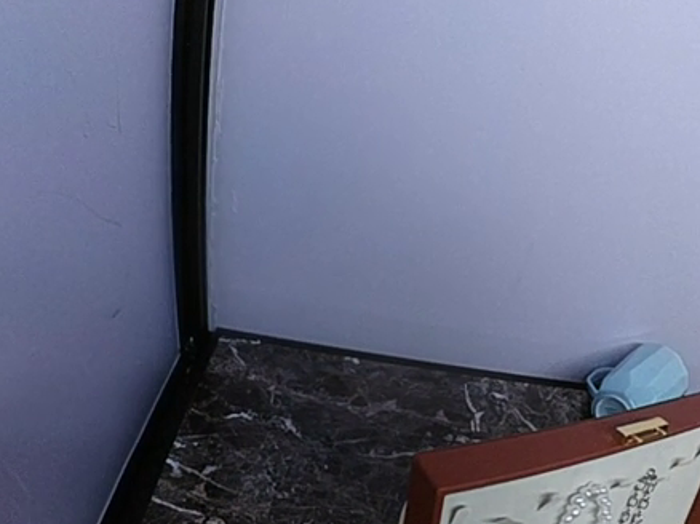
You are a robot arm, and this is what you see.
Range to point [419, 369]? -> 601 mm
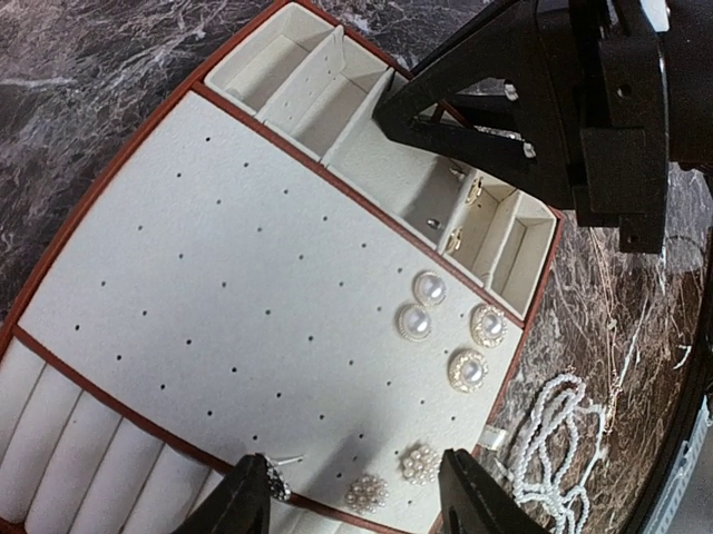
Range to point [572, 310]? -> 186 mm
